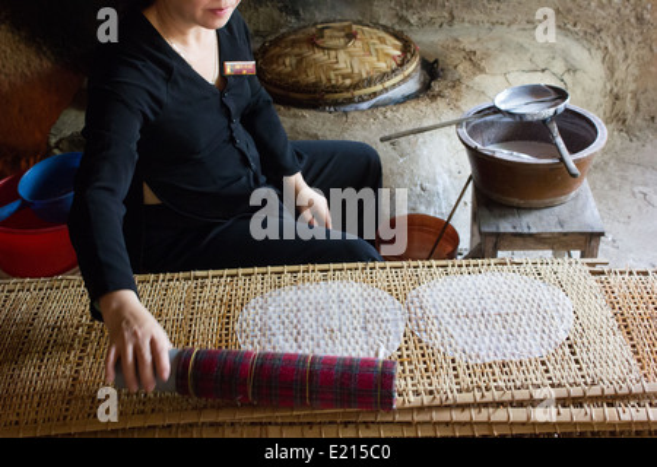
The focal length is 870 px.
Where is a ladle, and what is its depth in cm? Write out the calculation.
Pixel: (519, 111)
Opposite edges: (381, 137), (562, 111)
Apparent span = √((562 - 381)² + (137 - 111)²) = 183 px
Physical span ≈ 39.4 cm
Depth = focal length × physical span / apparent span = 870 × 39.4 / 183 = 187.3 cm
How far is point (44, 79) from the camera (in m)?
2.596
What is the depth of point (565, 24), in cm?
294.4
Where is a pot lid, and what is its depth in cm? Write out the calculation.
Pixel: (336, 63)
Opposite edges: (259, 70), (419, 56)
Apparent span = √((419 - 259)² + (70 - 56)²) = 161 px
Physical span ≈ 47.3 cm
Depth = focal length × physical span / apparent span = 870 × 47.3 / 161 = 255.6 cm
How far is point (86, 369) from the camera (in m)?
1.412
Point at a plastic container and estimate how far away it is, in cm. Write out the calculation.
Pixel: (418, 240)
Opposite edges: (377, 240), (459, 240)
Apparent span = 459 - 377 = 82 px
Physical span ≈ 21.4 cm
Depth = focal length × physical span / apparent span = 870 × 21.4 / 82 = 227.0 cm
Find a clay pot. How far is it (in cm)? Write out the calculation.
Pixel: (529, 170)
Opposite edges: (470, 161), (603, 146)
Apparent span = √((603 - 470)² + (161 - 146)²) = 134 px
Physical span ≈ 28.8 cm
Depth = focal length × physical span / apparent span = 870 × 28.8 / 134 = 187.0 cm
